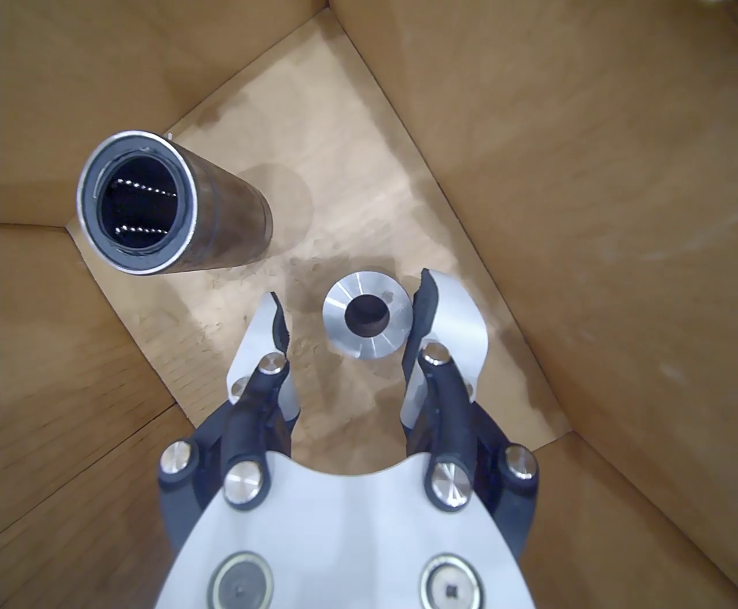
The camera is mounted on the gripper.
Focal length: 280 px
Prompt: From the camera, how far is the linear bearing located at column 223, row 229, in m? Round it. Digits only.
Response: 0.11

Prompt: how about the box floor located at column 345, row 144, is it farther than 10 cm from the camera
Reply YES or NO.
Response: YES

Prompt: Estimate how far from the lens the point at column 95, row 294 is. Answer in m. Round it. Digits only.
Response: 0.17

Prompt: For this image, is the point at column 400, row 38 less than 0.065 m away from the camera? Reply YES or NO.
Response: NO

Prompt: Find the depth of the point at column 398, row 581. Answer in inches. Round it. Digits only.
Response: 2

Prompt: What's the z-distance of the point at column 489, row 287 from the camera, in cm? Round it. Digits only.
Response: 15

